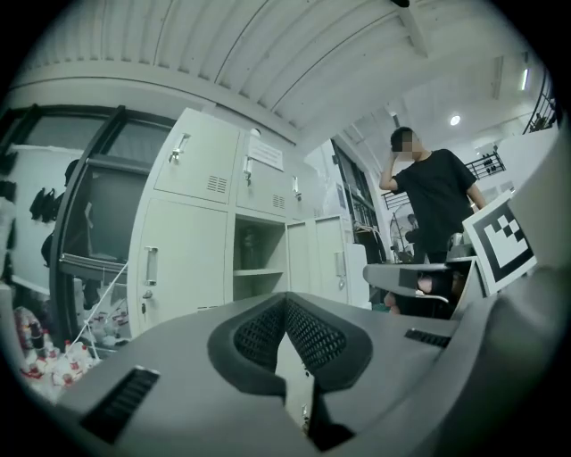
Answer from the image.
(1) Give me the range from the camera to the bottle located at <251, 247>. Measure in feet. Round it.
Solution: Its depth is about 2 ft.
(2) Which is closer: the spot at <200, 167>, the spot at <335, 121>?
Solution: The spot at <200, 167> is nearer.
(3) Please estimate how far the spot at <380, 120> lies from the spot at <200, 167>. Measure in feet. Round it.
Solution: Just about 19 ft.
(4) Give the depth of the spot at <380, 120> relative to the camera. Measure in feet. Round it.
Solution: Looks like 11 ft.
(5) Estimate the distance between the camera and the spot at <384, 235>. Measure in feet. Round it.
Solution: Depth: 16 ft.
